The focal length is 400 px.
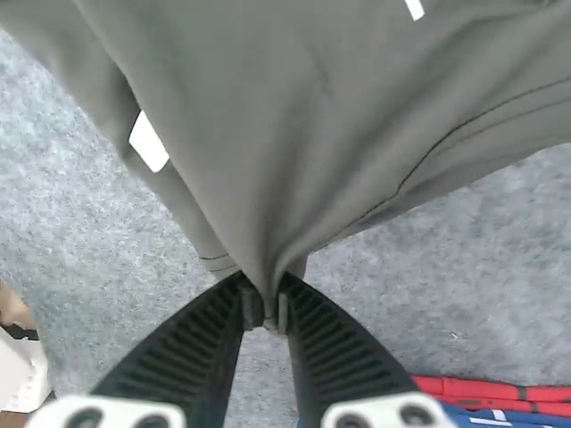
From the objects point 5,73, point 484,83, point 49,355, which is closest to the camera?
point 484,83

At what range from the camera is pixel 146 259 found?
0.651 feet

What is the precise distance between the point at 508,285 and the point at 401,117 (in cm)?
9.6

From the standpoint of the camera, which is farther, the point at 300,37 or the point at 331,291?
the point at 331,291

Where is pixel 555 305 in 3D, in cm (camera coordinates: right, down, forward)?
(11.7, 4.1, 18.1)

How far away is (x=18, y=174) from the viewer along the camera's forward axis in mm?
184

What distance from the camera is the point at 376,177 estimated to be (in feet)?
0.47

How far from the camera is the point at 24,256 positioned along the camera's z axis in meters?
0.21

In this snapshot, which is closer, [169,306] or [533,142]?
[533,142]

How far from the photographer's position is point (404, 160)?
0.466ft

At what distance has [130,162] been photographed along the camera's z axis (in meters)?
0.17

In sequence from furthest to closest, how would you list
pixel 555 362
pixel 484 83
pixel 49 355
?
pixel 49 355 → pixel 555 362 → pixel 484 83

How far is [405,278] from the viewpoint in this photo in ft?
0.60

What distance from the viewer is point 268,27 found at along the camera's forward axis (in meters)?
0.14

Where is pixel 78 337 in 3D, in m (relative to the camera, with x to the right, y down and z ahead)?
(-0.120, 0.068, 0.224)

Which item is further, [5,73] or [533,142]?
[5,73]

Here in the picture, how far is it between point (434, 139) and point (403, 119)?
0.041 ft

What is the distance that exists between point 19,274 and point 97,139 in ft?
0.32

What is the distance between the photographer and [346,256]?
18.3 centimetres

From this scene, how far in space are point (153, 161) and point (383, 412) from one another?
0.13 metres

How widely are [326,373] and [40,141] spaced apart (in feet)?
0.53

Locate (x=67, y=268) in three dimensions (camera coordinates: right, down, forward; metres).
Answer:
(-0.116, 0.028, 0.206)

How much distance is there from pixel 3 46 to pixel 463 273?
0.21 meters
